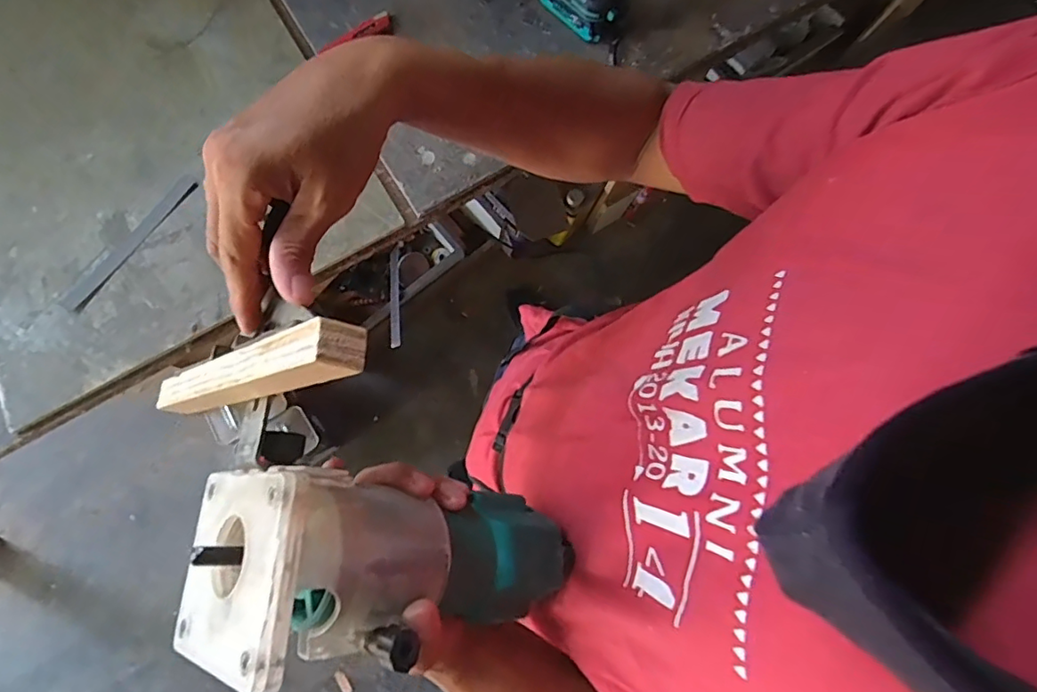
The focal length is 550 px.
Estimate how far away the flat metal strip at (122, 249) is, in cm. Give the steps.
Edge pixels: (191, 176), (65, 310)
Real size ≈ 23.6 cm
Size in the image = √((191 − 65)² + (310 − 176)²) = 184 px
Distance from the camera = focal length × real size ÷ size in the image = 550 × 23.6 ÷ 184 = 70.5 cm
